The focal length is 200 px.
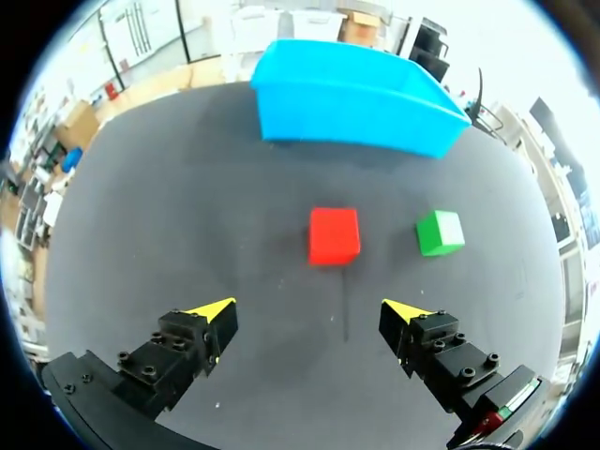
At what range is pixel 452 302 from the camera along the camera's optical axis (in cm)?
13.6

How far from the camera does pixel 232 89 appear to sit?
0.23 m

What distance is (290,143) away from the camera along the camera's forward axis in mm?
184

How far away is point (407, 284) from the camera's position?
0.461ft

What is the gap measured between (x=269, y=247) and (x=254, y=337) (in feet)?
0.22

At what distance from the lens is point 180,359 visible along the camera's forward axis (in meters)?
0.04

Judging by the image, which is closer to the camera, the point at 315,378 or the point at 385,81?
the point at 315,378

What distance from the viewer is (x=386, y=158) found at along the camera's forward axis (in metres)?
0.19

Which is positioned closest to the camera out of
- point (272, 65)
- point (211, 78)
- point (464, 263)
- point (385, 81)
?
point (464, 263)

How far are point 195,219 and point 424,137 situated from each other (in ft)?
0.79

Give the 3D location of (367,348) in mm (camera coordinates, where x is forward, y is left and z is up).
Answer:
(120, -42, -86)

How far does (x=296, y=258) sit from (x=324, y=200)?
0.05m

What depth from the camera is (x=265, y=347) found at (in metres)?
0.12

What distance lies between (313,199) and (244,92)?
208 millimetres

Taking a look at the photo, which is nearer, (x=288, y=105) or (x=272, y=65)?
(x=288, y=105)

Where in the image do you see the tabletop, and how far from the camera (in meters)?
(142, 235), 0.133 meters

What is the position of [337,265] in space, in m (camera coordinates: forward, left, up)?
(0.142, -0.021, -0.026)

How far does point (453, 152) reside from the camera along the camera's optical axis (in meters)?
0.22
